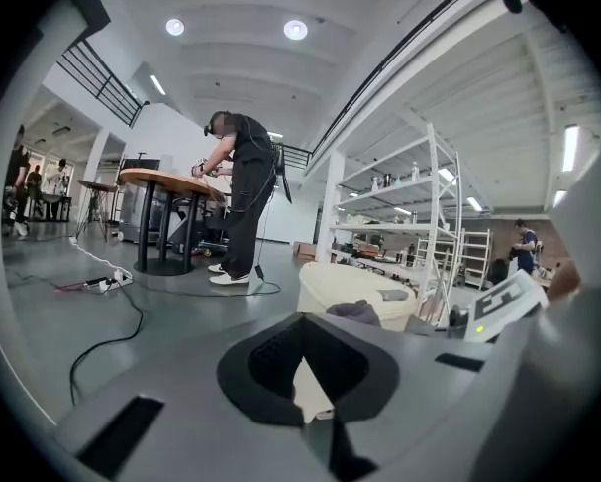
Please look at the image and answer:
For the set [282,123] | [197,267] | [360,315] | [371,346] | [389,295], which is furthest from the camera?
[282,123]

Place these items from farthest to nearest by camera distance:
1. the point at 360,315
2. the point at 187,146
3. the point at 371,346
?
the point at 187,146 > the point at 360,315 > the point at 371,346

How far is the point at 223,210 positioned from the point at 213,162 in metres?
1.644

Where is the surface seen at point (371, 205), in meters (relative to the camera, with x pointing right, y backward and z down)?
(1.157, -2.254, -0.570)

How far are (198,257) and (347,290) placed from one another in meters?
1.988

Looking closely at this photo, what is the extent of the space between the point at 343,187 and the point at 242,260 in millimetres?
2473

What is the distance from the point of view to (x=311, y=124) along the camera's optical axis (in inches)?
216.15

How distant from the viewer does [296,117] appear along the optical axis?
520.3 cm

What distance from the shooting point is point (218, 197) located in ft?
4.157

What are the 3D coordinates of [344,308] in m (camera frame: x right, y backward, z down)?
(0.050, -0.160, 0.078)

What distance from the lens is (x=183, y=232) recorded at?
156.0 centimetres

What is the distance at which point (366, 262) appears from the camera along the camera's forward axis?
5.352ft

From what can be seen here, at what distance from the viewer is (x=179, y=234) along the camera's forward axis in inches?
61.35

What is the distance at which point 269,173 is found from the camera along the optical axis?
108.6 cm

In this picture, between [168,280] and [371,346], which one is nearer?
[371,346]

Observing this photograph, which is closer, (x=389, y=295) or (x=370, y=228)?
(x=389, y=295)

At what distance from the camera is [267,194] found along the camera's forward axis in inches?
45.11

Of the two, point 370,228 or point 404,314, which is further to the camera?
point 370,228

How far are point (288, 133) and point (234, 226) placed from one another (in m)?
7.351

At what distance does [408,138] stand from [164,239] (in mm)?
3951

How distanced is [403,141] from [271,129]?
6234 mm

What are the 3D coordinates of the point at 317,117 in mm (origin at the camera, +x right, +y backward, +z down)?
(681, -5016, -5017)

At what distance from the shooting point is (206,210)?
1802 millimetres
